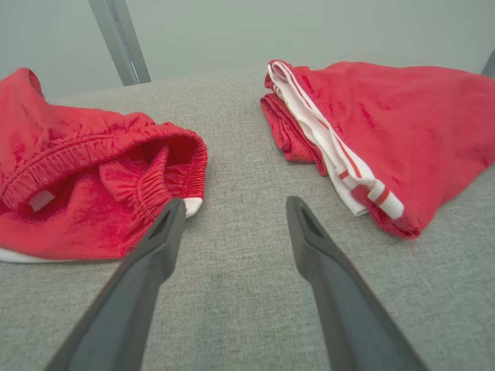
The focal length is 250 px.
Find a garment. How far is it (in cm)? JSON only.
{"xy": [76, 171], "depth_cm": 15.3}
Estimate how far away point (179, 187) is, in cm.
17.6
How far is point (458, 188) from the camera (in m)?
0.151
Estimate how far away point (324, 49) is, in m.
0.640
